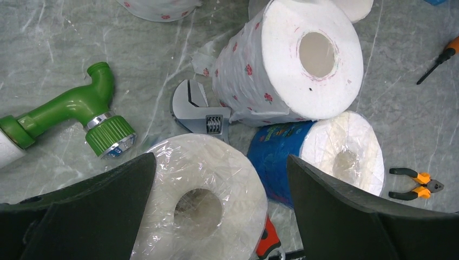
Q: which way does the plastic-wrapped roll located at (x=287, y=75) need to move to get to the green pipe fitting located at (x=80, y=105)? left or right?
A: left
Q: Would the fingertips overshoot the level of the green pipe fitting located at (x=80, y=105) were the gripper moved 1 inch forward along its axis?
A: nope
